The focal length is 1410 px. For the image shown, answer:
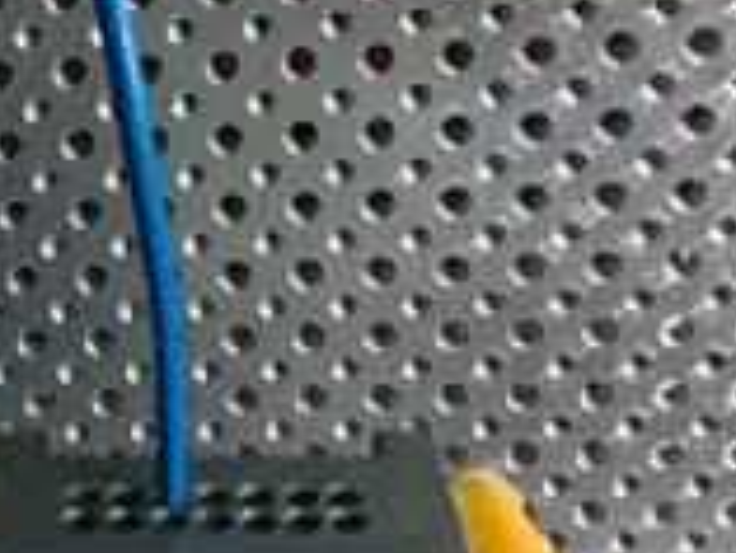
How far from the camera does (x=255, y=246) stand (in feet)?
1.27

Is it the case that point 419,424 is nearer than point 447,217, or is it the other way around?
point 447,217

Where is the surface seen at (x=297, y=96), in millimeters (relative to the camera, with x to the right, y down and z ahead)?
(-18, -47, 370)

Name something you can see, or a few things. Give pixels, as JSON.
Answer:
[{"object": "dark grey rectangular connector", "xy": [213, 541]}]

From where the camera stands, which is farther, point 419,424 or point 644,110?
point 419,424

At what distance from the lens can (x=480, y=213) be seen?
1.266 feet

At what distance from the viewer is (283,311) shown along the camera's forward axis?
1.306 ft

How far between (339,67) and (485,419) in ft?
0.38

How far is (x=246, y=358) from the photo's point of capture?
1.321ft

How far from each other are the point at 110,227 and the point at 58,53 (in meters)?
0.05

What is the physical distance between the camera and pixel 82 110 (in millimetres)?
370

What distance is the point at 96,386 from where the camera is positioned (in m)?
0.41

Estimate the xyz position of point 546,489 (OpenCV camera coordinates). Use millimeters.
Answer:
(52, 63, 426)

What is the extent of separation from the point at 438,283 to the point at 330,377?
42mm

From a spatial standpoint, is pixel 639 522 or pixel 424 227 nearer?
pixel 424 227

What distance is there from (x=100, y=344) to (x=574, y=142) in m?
0.14

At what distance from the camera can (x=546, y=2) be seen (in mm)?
362

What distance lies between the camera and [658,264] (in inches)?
15.48
